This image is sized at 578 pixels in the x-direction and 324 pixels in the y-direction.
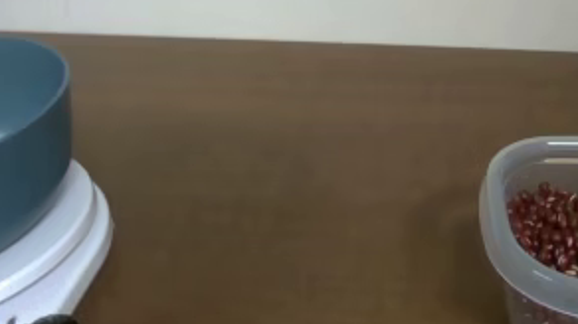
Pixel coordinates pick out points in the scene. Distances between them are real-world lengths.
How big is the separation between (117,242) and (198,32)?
0.310m

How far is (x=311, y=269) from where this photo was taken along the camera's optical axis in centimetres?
36.1

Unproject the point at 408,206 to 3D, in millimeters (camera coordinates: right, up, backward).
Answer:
(76, -28, -402)

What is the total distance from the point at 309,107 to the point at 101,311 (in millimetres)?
233

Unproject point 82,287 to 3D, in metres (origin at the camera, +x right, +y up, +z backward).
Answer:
(-0.100, -0.062, -0.345)

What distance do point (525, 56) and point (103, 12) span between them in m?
0.412

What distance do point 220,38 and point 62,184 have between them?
315 mm

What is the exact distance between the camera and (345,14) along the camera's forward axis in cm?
60.9

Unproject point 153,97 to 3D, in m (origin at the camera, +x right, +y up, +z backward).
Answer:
(-0.107, 0.053, -0.548)

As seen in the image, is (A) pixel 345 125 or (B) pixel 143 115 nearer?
(A) pixel 345 125

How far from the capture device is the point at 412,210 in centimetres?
39.7

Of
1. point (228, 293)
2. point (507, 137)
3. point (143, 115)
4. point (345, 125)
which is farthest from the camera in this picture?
point (143, 115)

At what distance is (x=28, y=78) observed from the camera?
1.259 feet

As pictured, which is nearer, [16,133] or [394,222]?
[16,133]

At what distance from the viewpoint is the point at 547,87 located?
52.0 cm

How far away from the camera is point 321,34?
0.626m

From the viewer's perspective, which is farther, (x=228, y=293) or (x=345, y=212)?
(x=345, y=212)

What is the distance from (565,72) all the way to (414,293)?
312mm

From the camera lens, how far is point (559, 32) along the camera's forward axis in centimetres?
57.4

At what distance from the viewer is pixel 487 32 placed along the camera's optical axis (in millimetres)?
589

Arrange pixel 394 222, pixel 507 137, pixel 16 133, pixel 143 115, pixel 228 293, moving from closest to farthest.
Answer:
pixel 16 133
pixel 228 293
pixel 394 222
pixel 507 137
pixel 143 115

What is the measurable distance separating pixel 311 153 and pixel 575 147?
7.81 inches

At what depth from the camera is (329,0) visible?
0.605 m
